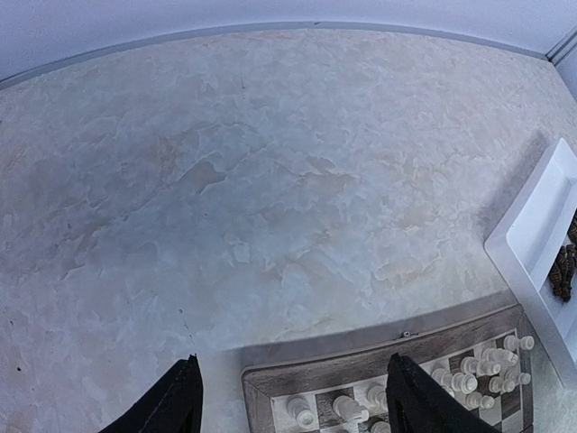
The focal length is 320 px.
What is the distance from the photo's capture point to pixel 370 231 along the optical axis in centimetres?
28.9

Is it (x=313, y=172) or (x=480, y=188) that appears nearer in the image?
(x=313, y=172)

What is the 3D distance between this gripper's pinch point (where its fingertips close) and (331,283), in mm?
178

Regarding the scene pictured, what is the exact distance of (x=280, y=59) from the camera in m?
0.339

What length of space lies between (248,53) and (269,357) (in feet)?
1.047

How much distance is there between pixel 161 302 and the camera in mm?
241

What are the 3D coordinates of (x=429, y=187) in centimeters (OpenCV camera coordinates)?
(14.9, -3.2, 31.6)

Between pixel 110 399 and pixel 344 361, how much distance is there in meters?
0.197

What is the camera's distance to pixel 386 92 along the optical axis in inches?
13.74

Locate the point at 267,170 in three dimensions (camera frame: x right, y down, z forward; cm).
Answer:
(-2.0, -4.3, 29.2)

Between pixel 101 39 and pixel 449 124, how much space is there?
461mm

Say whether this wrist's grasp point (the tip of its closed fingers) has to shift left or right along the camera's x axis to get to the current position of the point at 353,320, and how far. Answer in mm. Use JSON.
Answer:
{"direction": "right", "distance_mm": 54}

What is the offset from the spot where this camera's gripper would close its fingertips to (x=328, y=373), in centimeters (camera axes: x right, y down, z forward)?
(2.8, 6.7, 12.6)

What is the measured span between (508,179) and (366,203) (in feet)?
0.723

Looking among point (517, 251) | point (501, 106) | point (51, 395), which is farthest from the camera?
point (501, 106)

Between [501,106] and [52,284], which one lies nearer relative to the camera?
[52,284]

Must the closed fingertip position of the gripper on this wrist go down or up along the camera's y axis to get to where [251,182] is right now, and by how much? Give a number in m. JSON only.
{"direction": "up", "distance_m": 0.082}

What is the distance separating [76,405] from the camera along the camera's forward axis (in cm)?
19.7

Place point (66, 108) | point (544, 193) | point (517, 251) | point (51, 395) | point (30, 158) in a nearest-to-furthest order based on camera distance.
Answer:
1. point (51, 395)
2. point (30, 158)
3. point (66, 108)
4. point (517, 251)
5. point (544, 193)

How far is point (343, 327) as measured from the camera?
0.846 feet

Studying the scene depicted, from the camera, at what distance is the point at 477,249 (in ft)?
0.995

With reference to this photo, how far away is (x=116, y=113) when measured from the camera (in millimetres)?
287

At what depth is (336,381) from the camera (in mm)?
219

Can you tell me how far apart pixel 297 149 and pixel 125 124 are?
0.176 m

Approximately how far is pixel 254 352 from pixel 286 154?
0.180 metres

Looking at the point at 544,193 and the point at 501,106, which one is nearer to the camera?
the point at 544,193

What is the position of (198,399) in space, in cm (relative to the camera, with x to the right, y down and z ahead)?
(-3.0, 6.0, 9.1)
